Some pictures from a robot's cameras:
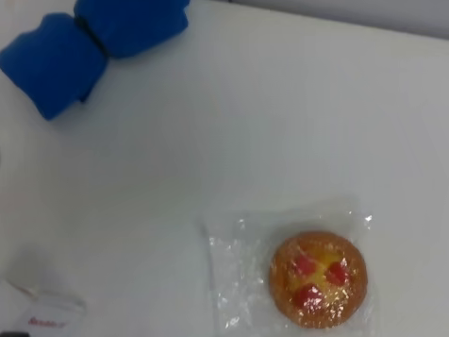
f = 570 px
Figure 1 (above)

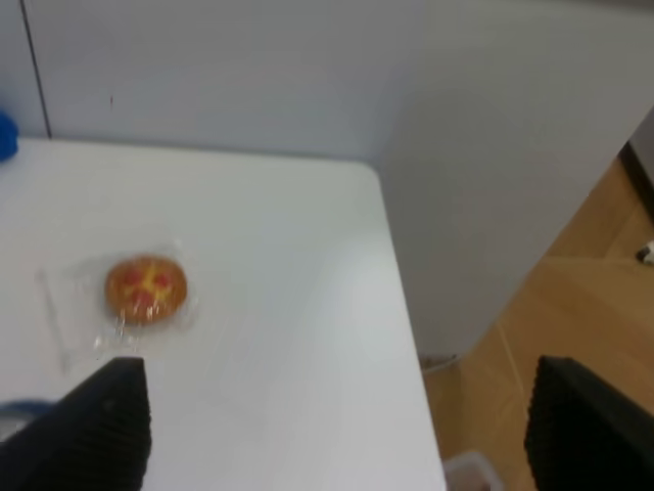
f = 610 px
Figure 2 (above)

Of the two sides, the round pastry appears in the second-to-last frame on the right.
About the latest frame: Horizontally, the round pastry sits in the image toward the left.
